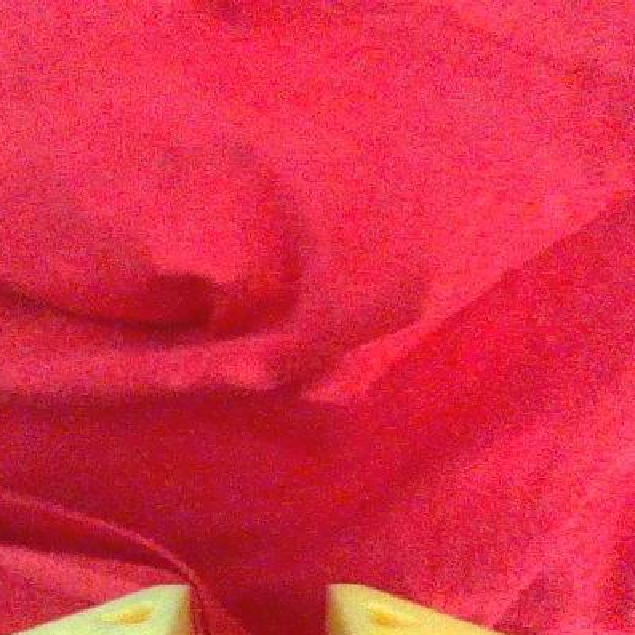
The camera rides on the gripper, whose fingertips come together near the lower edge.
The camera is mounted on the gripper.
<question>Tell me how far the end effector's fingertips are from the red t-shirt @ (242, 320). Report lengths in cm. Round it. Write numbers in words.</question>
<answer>six centimetres</answer>
